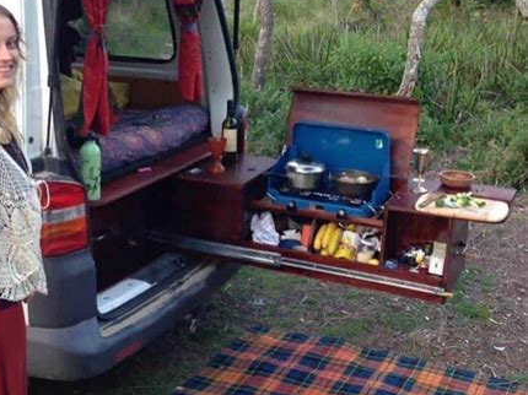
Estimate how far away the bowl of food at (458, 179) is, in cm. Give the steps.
Edge pixels: (438, 176), (474, 179)
Physical span ≈ 17.3 cm
Span in pixels = √((474 - 438)² + (179 - 176)²) = 36 px
Focal length ≈ 810 px
Depth = focal length · physical span / span in pixels = 810 · 17.3 / 36 = 389.2 cm
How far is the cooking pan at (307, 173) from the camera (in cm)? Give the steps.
Edge pixels: (284, 169), (325, 169)
Physical span ≈ 20.0 cm
Span in pixels = 325 - 284 = 41 px
Depth = focal length · physical span / span in pixels = 810 · 20.0 / 41 = 395.1 cm
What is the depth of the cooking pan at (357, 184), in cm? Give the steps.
Edge pixels: (330, 176), (377, 184)
Physical span ≈ 23.3 cm
Span in pixels = √((377 - 330)² + (184 - 176)²) = 48 px
Depth = focal length · physical span / span in pixels = 810 · 23.3 / 48 = 393.2 cm
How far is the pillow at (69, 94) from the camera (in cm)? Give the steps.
Edge pixels: (68, 76), (68, 120)
Physical span ≈ 19.9 cm
Span in pixels = 120 - 76 = 44 px
Depth = focal length · physical span / span in pixels = 810 · 19.9 / 44 = 366.3 cm
